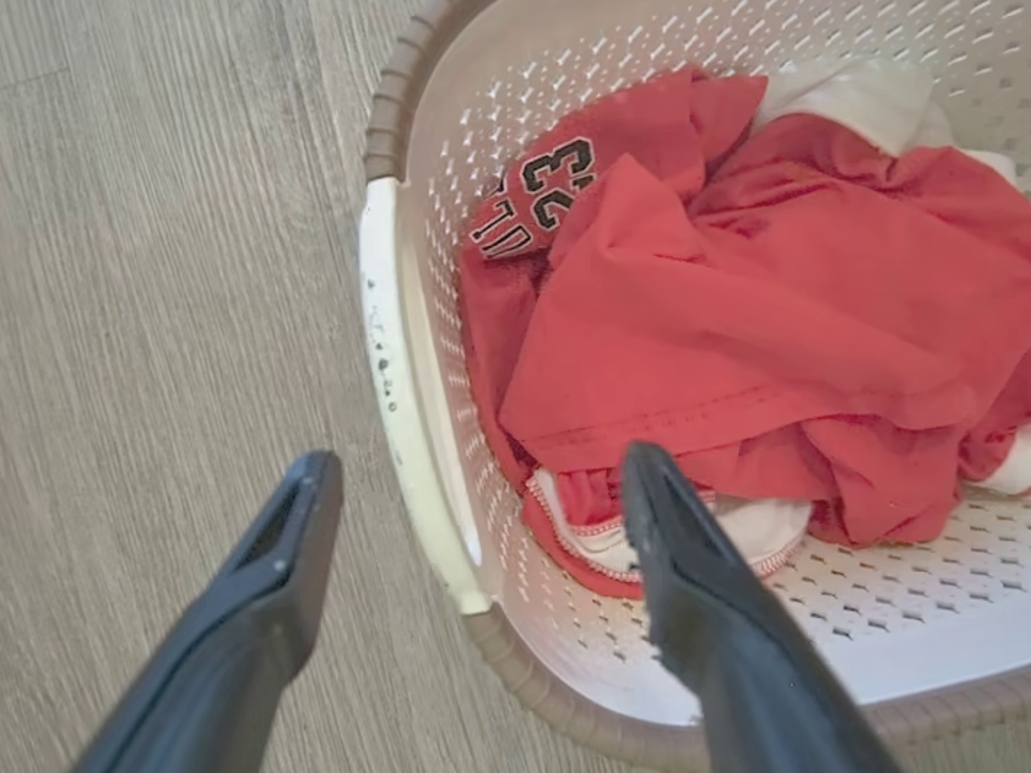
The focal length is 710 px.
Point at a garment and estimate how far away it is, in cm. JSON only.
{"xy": [792, 306], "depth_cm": 24.5}
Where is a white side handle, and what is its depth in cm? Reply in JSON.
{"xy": [394, 342], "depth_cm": 17.9}
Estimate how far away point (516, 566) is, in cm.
22.8
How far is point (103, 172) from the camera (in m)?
0.340
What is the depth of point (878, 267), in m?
0.273
